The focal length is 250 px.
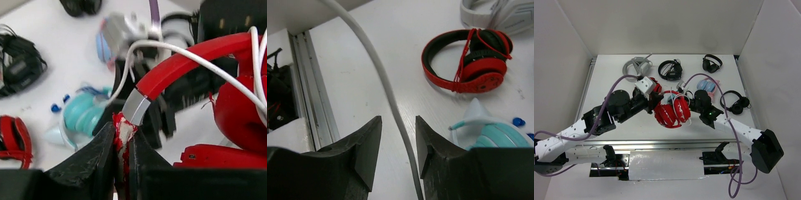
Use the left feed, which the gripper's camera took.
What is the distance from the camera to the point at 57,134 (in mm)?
486

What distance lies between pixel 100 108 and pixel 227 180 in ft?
1.55

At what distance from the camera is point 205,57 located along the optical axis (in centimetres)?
11.6

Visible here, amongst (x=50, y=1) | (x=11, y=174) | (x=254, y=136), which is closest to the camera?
(x=11, y=174)

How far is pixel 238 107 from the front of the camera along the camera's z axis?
134 mm

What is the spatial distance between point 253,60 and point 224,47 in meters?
0.02

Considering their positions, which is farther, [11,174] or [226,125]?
[226,125]

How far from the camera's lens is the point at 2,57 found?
579 millimetres

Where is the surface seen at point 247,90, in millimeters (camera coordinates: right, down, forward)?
(56, -4, 121)

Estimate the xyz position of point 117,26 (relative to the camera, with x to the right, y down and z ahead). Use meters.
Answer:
(-0.014, -0.065, 0.223)

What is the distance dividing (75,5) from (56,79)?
0.776ft

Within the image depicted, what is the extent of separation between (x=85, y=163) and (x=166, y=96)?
0.19 m

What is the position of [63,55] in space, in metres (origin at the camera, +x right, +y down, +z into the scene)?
(-0.188, -0.119, 0.664)

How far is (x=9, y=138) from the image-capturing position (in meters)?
0.46

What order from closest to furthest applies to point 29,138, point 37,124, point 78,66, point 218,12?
point 218,12 < point 29,138 < point 37,124 < point 78,66

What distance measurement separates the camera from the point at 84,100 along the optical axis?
1.664 ft

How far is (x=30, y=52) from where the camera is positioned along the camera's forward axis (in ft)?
1.90

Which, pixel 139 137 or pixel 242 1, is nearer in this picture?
pixel 139 137

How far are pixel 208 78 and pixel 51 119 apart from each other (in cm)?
39.6

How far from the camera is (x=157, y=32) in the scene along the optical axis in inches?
9.37

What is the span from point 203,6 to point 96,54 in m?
0.47

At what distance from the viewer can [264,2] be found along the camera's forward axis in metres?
0.22
